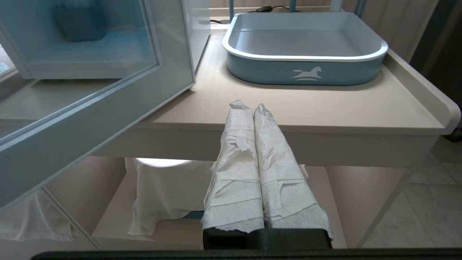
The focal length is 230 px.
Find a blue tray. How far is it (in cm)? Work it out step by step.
Position in the image: (306, 68)
Edges: (224, 48), (388, 48)
Apparent span = 388 − 224 = 164 px
True span ≈ 33.4 cm
Depth = focal length × true span ÷ apparent span = 230 × 33.4 ÷ 164 = 46.8 cm
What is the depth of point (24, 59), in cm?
48.9
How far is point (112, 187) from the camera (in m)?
0.879
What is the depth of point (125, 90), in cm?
35.5
